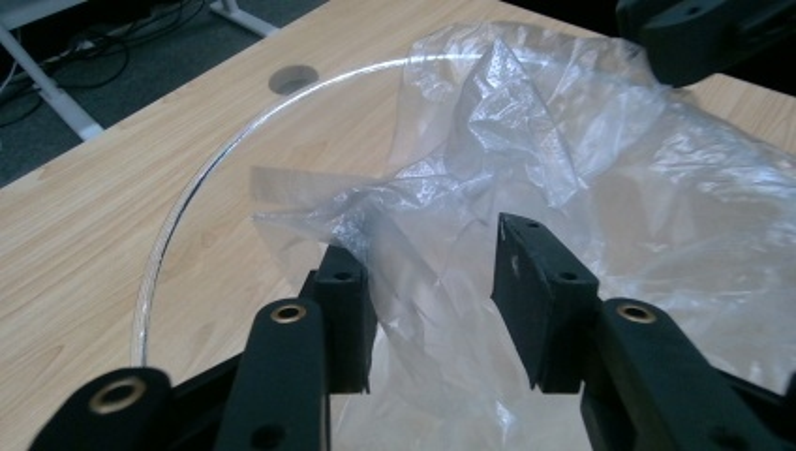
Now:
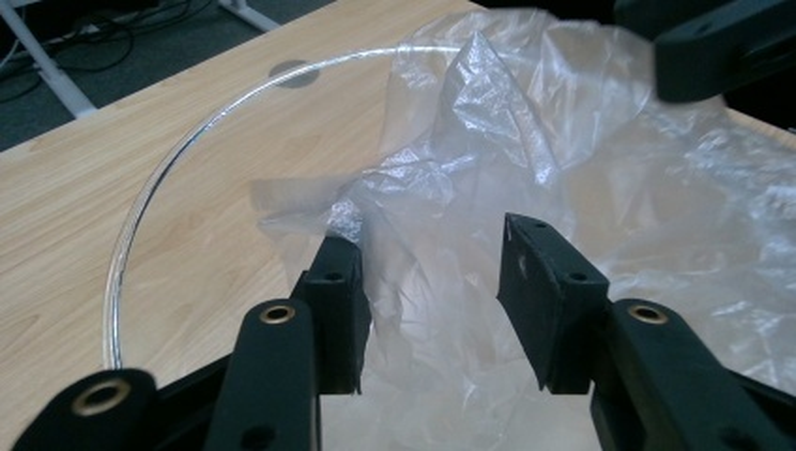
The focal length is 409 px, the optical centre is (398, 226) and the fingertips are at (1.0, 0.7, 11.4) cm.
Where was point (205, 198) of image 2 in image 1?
[216, 215]
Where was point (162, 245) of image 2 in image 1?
[179, 265]
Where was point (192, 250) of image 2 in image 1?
[208, 269]
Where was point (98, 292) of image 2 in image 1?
[119, 318]
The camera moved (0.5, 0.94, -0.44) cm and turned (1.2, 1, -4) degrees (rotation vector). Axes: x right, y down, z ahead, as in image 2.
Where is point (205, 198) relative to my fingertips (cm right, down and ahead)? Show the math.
Match in image 1: (216, 215)
Lens distortion: small, but there's too little parallax to triangulate reliably
Depth ≈ 31.2 cm
Right of the camera = (x − centre x) × depth / focal length = (205 − 398) × 31.2 / 409 = -14.7 cm
Down from the camera = (y − centre y) × depth / focal length = (198 − 226) × 31.2 / 409 = -2.1 cm
From the fingertips = (right, down, depth) − fingertips = (-14.7, -2.1, 31.2) − (1.0, 0.7, 11.4) = (-15.7, -2.8, 19.8) cm
Between the fingers? no
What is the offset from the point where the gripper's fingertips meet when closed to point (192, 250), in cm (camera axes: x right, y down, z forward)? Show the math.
Match in image 1: (208, 269)
Lens distortion: small
With the camera's turn undone = (208, 269) rotated by (-1.2, -1, 4) degrees = (196, 264)
Parallax in y = 264 − 250 = 14 px
Pixels from centre = 264 − 226 = 38 px
Depth = (focal length × move down − pixels from centre × move ahead) / parallax = (409 × 0.94 − 38 × (-0.44)) / 14 = (384.46 − (-16.72)) / 14 = 401.18 / 14 = 28.7 cm
Right of the camera = (x − centre x) × depth / focal length = (192 − 398) × 28.7 / 409 = -14.5 cm
Down from the camera = (y − centre y) × depth / focal length = (250 − 226) × 28.7 / 409 = 1.7 cm
From the fingertips = (right, down, depth) − fingertips = (-14.5, 1.7, 28.7) − (1.0, 0.7, 11.4) = (-15.5, 1.0, 17.3) cm
Between the fingers? no
